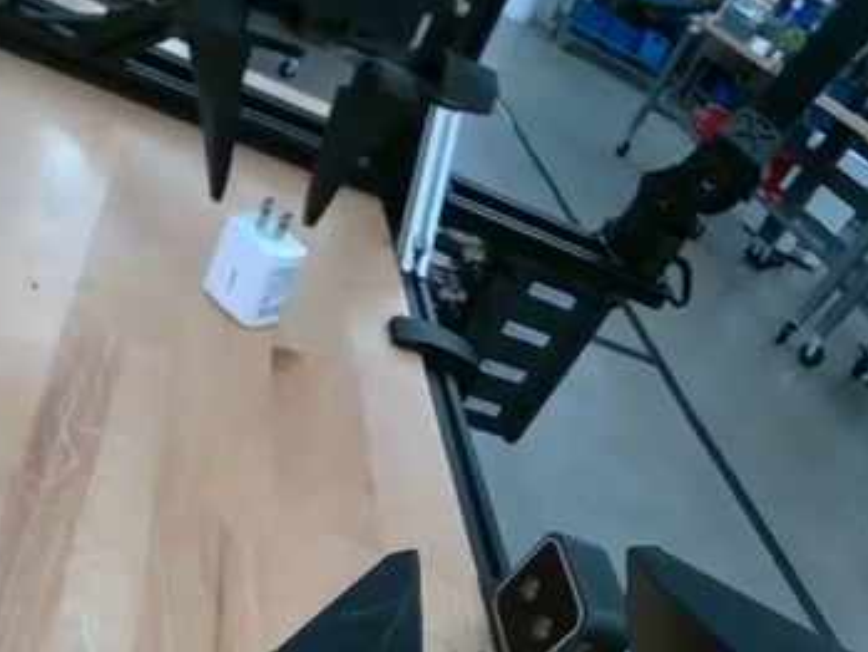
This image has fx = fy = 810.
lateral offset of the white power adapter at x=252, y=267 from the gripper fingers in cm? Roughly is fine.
11 cm left.

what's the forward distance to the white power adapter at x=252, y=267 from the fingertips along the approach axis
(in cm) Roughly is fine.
Roughly 31 cm.

